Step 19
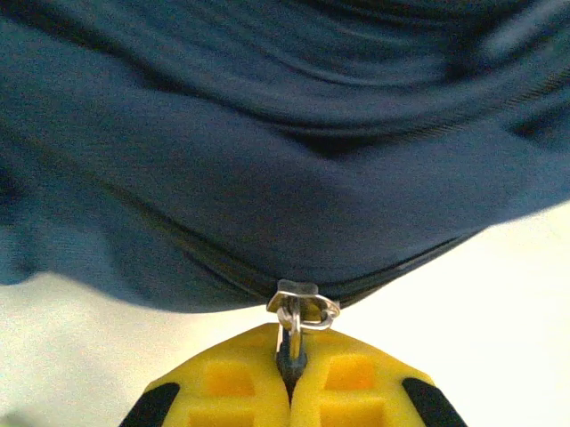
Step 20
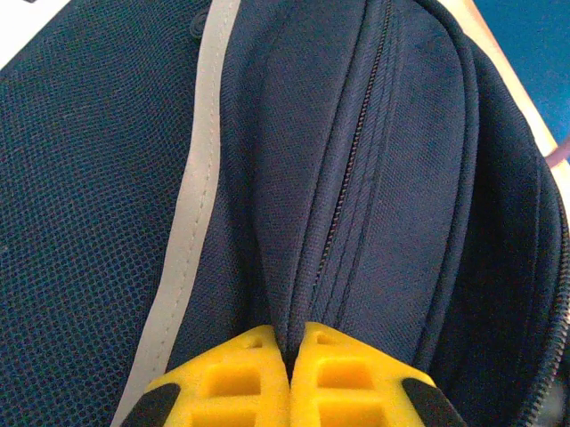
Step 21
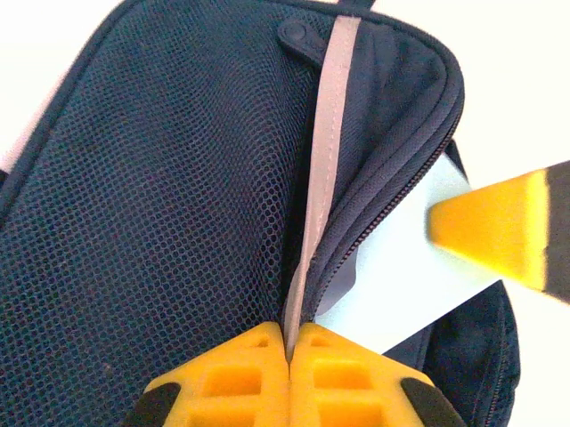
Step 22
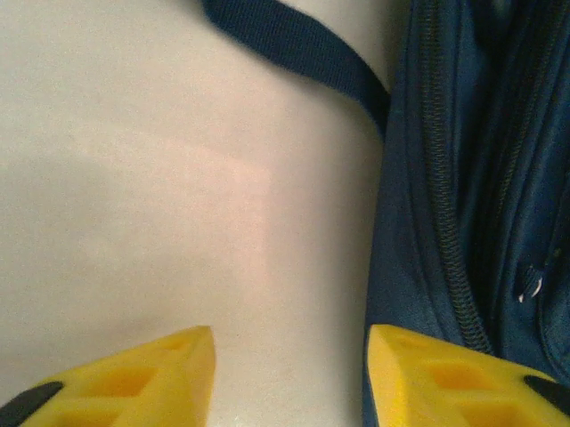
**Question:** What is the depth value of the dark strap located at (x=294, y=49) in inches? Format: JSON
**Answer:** {"answer_in": 5}

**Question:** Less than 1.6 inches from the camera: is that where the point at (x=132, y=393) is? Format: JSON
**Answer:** {"answer": false}

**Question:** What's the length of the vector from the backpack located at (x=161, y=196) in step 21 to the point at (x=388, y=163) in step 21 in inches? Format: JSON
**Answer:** {"answer_in": 3}

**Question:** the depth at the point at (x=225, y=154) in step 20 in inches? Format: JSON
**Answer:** {"answer_in": 4}

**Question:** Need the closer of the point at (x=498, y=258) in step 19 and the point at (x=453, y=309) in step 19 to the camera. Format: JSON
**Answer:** {"answer": "point at (x=453, y=309) in step 19"}

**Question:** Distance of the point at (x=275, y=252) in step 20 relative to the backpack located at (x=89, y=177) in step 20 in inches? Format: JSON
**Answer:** {"answer_in": 3}

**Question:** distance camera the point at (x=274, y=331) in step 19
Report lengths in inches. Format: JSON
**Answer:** {"answer_in": 3}

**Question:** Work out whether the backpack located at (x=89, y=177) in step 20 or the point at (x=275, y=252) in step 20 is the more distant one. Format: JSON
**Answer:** {"answer": "backpack located at (x=89, y=177) in step 20"}

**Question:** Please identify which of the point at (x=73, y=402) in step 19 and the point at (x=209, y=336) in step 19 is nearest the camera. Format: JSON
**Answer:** {"answer": "point at (x=73, y=402) in step 19"}

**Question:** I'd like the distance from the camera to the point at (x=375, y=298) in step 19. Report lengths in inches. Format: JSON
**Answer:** {"answer_in": 8}

